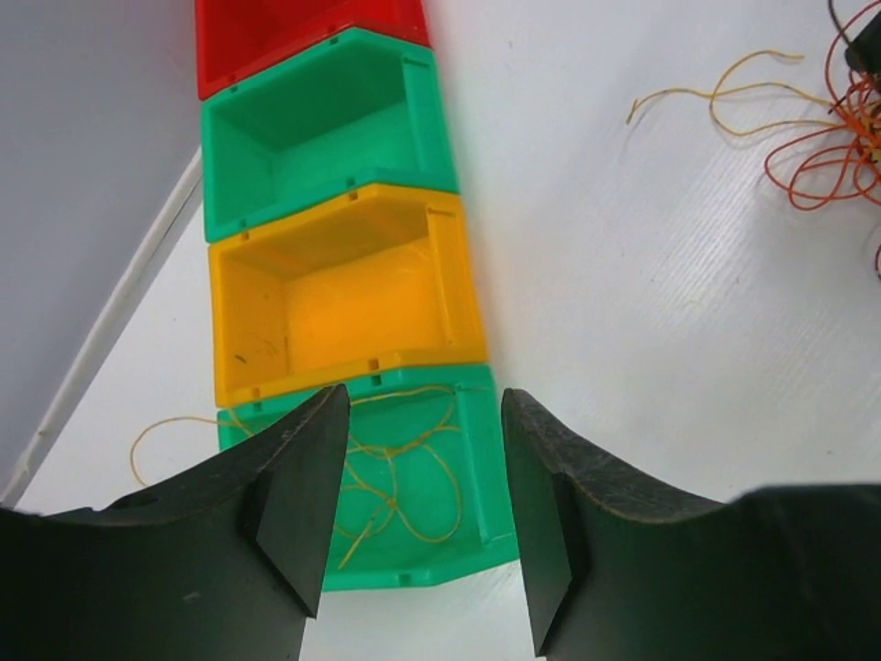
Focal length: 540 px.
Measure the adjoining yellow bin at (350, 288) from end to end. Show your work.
Actual size ~ 18.0 cm
Opposite edges: (214, 311), (470, 265)
Size in pixels = sqrt((470 - 214)**2 + (311 - 265)**2) = 260 px
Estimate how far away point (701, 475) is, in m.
0.317
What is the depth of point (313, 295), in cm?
43.5
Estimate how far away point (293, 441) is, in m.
0.101
